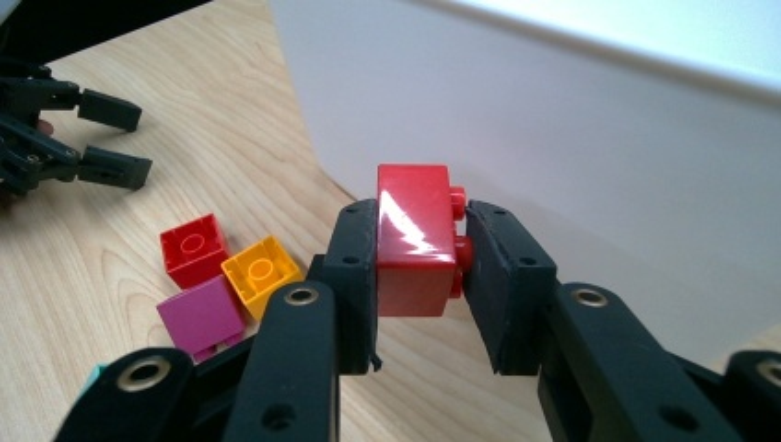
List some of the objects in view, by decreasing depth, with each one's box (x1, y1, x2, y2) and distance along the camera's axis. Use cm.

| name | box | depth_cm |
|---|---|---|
| orange toy brick | [221, 236, 302, 320] | 21.2 |
| purple toy brick | [157, 274, 245, 363] | 19.0 |
| white plastic bin | [271, 0, 781, 363] | 9.5 |

